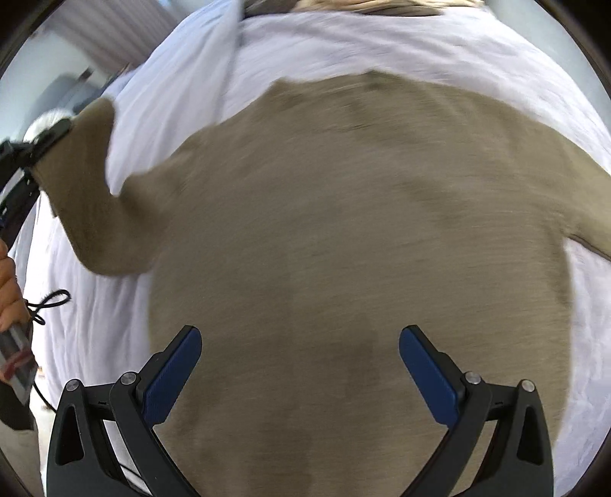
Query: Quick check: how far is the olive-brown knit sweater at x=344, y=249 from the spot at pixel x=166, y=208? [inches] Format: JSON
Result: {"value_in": 8.2}
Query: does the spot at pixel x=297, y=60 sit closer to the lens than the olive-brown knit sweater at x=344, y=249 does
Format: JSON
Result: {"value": false}
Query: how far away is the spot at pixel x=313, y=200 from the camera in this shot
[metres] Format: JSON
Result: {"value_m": 0.185}
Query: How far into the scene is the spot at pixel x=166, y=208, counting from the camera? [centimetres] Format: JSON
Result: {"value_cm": 23.7}
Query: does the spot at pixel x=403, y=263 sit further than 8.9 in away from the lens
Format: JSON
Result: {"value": false}
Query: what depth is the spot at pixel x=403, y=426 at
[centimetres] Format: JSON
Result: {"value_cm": 11.7}
